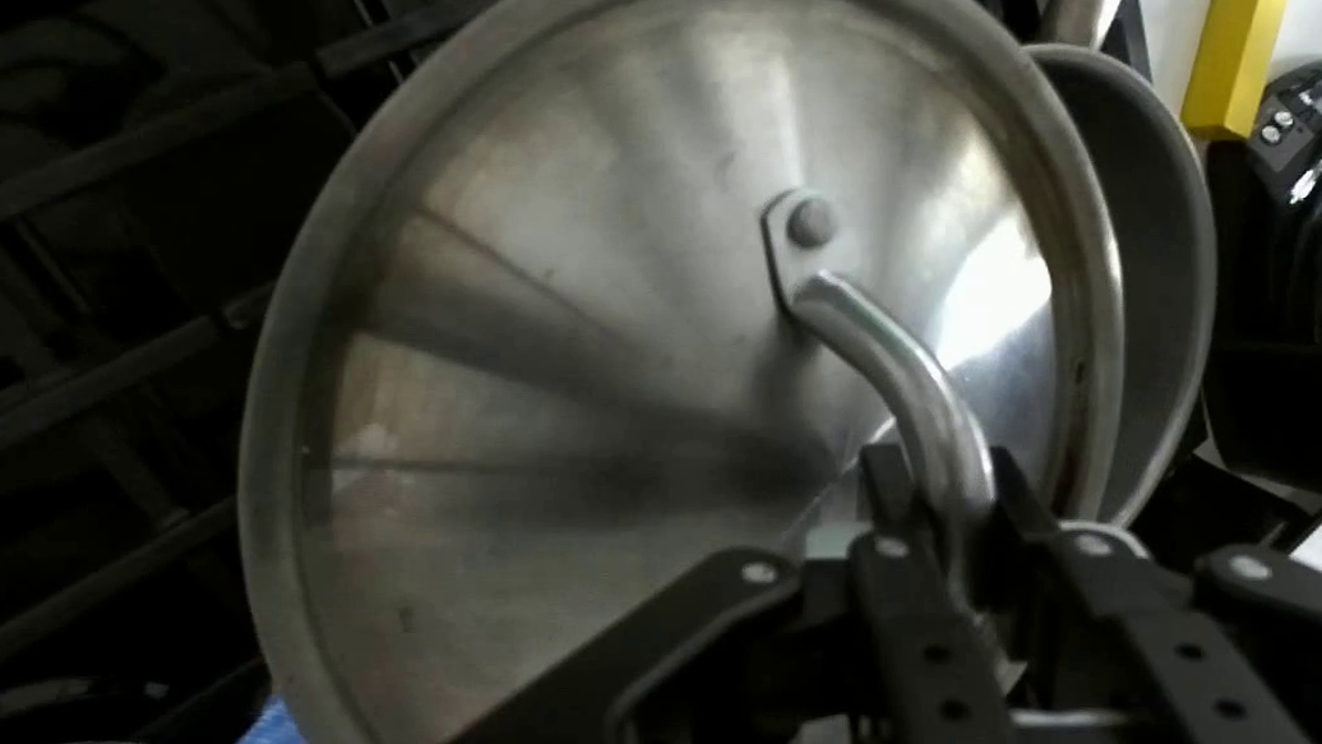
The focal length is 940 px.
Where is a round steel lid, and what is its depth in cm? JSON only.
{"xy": [549, 412], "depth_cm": 15.5}
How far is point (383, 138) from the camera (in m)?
0.14
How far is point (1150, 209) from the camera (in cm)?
34.6
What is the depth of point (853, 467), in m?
0.17
